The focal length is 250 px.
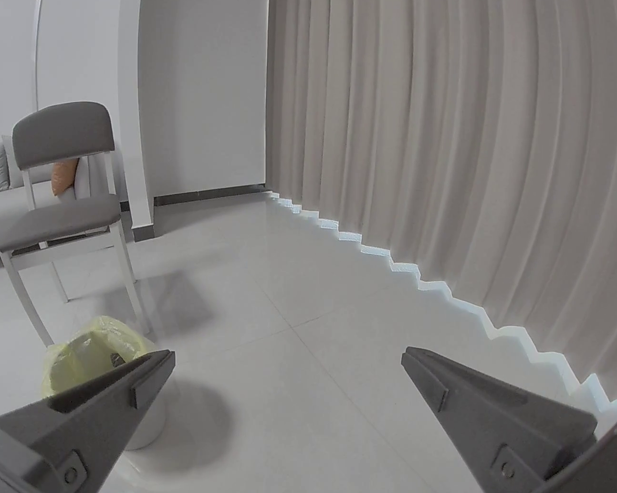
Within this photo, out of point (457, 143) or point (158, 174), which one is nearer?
point (457, 143)

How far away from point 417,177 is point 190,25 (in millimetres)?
2147

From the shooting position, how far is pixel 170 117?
5.626ft

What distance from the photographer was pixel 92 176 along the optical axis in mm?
1025

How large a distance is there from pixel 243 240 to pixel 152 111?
4.522 ft

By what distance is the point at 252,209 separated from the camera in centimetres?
199.0

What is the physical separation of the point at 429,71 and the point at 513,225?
0.70 metres

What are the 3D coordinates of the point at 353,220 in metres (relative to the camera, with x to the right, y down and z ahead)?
(0.280, -0.158, 1.518)

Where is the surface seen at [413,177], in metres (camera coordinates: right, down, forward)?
(0.480, -0.305, 1.057)

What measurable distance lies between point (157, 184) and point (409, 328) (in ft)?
7.03

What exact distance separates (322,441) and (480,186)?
990mm

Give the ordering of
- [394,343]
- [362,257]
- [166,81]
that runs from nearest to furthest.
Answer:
[394,343] → [362,257] → [166,81]

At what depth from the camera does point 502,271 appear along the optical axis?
81.5 centimetres

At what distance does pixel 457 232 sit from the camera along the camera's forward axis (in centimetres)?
98.2

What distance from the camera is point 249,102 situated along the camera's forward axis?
2029 mm

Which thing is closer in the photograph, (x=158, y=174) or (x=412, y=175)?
(x=412, y=175)

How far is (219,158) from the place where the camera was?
209.4 centimetres

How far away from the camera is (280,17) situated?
1.59 metres

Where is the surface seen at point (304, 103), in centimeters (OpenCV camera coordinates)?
(-1.8, -103.5, 163.1)

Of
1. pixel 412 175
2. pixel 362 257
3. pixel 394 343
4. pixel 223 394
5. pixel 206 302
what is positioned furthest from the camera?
pixel 362 257

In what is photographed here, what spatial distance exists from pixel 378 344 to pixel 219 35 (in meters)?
2.50

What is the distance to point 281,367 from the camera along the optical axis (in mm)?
702
